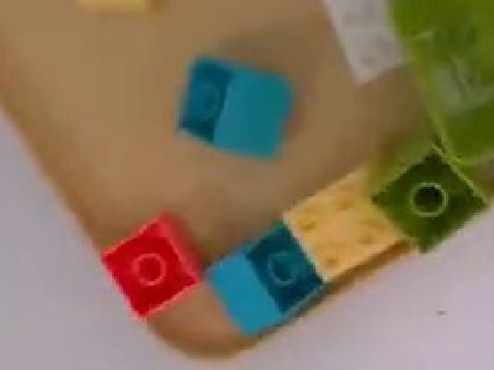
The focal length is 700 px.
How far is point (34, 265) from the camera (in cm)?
32.3
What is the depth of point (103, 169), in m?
0.307
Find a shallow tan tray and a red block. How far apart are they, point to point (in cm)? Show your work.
Shallow tan tray: pixel (87, 84), depth ≈ 30.4 cm
Red block: pixel (155, 265), depth ≈ 28.7 cm
Offset in the image plane ≈ 8.4 cm
Depth offset = 30.4 - 28.7 = 1.7 cm
Distance = sqrt(offset in the image plane^2 + depth offset^2) = sqrt(8.4^2 + 1.7^2) = 8.6 cm
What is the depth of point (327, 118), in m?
0.284
